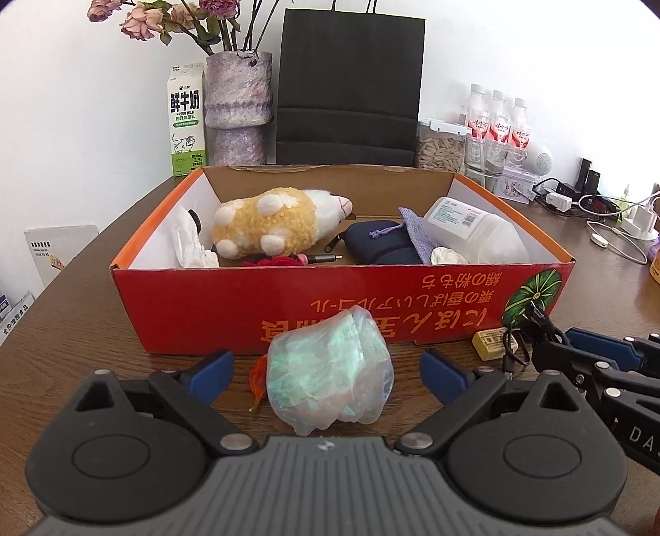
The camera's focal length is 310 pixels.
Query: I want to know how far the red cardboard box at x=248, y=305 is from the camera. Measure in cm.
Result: Roughly 16.5 cm from the viewpoint.
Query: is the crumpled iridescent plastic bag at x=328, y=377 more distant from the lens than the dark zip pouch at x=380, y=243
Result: no
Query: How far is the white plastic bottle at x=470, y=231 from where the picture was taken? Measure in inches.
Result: I'd estimate 8.3 in.
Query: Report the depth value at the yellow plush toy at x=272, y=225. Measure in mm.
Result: That's 237 mm.
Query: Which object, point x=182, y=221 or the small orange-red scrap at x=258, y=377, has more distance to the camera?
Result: My answer is point x=182, y=221.
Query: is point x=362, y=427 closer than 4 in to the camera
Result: no
